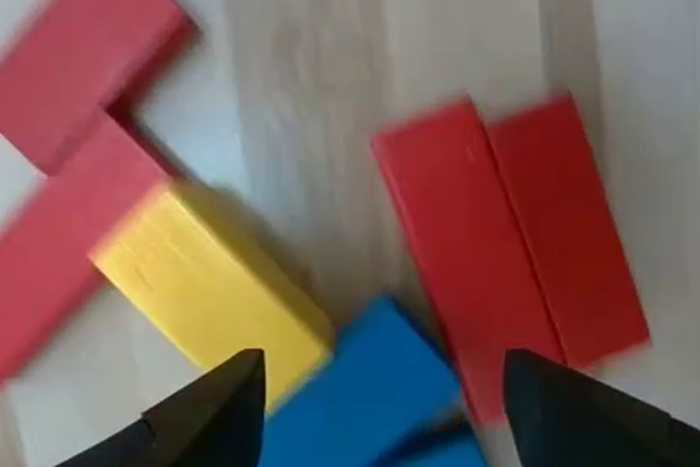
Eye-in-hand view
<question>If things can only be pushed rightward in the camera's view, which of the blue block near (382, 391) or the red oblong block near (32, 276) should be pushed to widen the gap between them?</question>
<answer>the blue block</answer>
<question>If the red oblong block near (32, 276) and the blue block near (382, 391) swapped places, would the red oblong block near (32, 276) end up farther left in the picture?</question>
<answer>no</answer>
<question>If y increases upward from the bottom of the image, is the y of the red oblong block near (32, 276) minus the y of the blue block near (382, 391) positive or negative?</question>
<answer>positive</answer>
